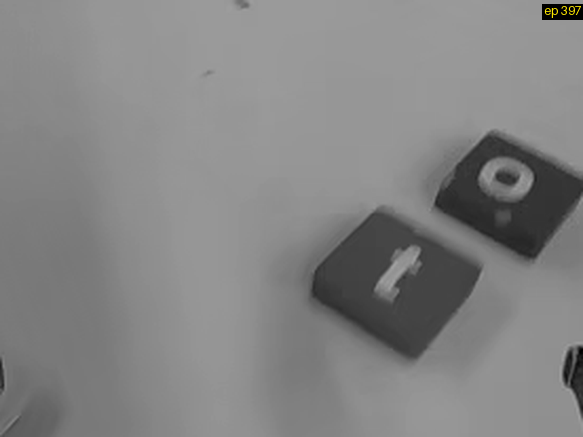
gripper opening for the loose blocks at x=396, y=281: 3.4 centimetres
